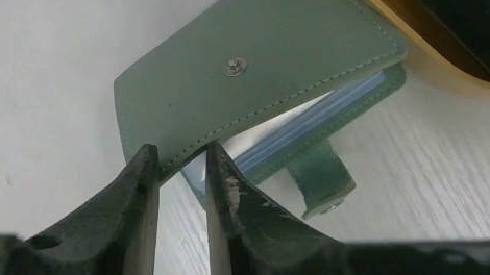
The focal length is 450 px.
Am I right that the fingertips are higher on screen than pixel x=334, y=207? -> Yes
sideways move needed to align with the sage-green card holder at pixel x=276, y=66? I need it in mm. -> Right by 33 mm
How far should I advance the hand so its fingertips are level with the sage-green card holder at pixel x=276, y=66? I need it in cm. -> 2.6 cm
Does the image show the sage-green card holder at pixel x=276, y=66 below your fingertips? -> No
